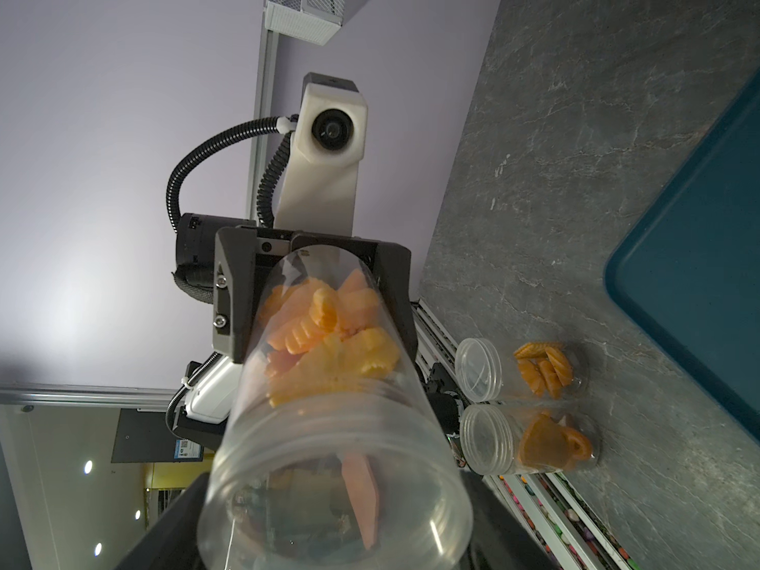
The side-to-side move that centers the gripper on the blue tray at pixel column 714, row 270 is 30.5 centimetres to the right.
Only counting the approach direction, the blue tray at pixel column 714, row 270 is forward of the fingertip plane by 19.7 centimetres.
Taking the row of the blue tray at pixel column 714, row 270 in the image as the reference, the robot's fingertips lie below it.
